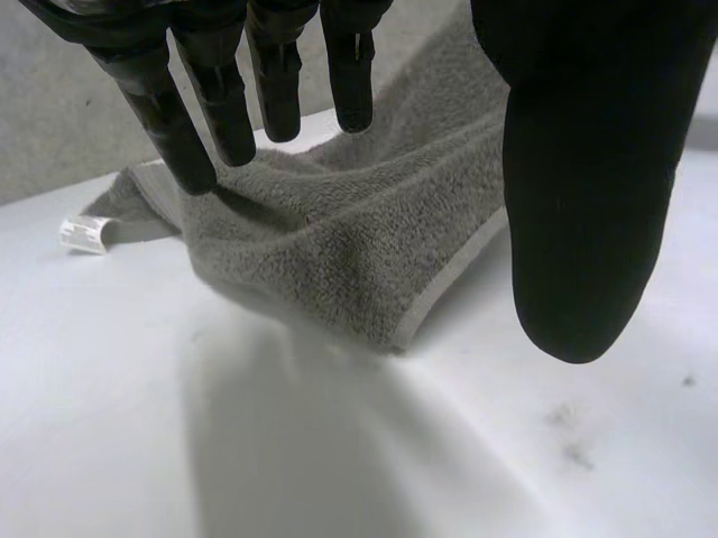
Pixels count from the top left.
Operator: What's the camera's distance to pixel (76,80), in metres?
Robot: Looks like 0.575 metres.
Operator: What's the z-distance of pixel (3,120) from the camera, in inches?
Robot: It's about 22.2 inches away.
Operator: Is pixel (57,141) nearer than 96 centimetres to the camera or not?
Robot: Yes
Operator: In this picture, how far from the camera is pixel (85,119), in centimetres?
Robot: The depth is 59.8 centimetres.
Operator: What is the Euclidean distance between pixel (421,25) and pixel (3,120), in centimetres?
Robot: My estimate is 62.8 centimetres.
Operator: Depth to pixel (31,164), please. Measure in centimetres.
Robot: About 59.7 centimetres from the camera.
